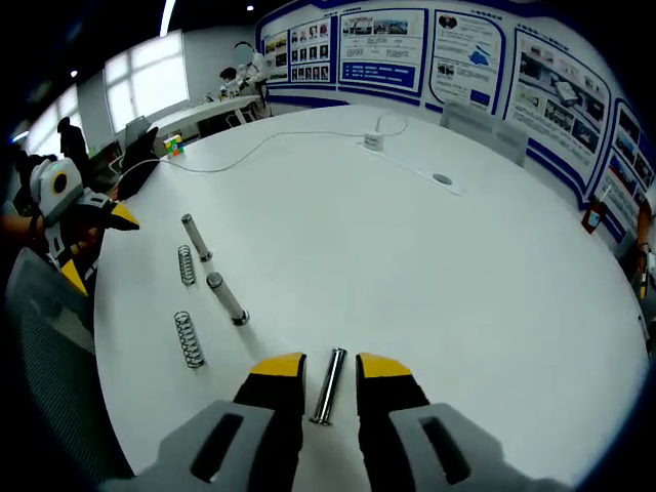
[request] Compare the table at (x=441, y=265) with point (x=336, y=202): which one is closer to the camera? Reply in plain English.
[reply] From the camera's viewpoint, the closer of the table at (x=441, y=265) and point (x=336, y=202) is the table at (x=441, y=265).
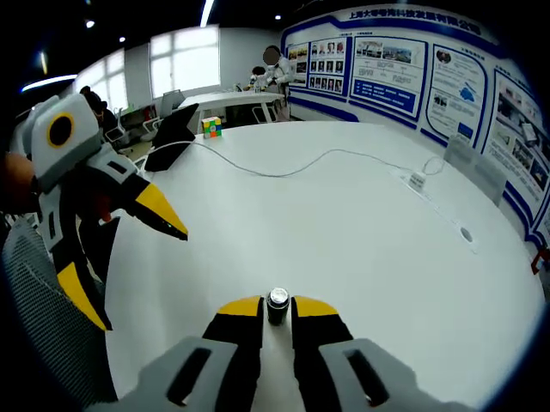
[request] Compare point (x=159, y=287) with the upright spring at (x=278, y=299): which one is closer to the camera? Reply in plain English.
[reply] From the camera's viewpoint, the closer of point (x=159, y=287) and the upright spring at (x=278, y=299) is the upright spring at (x=278, y=299).
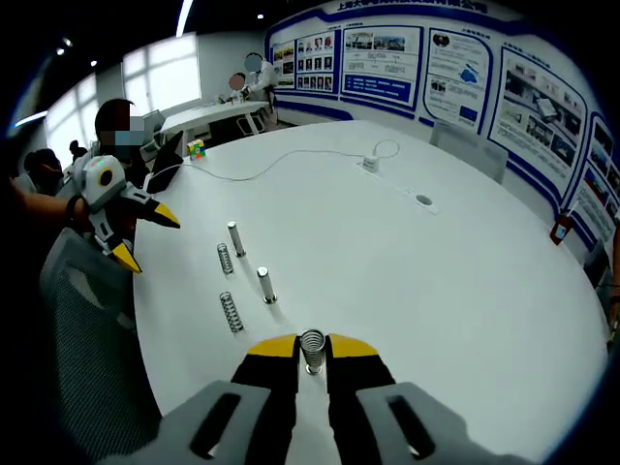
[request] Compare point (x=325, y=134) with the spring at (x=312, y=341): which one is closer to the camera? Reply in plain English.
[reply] From the camera's viewpoint, the closer of point (x=325, y=134) and the spring at (x=312, y=341) is the spring at (x=312, y=341).
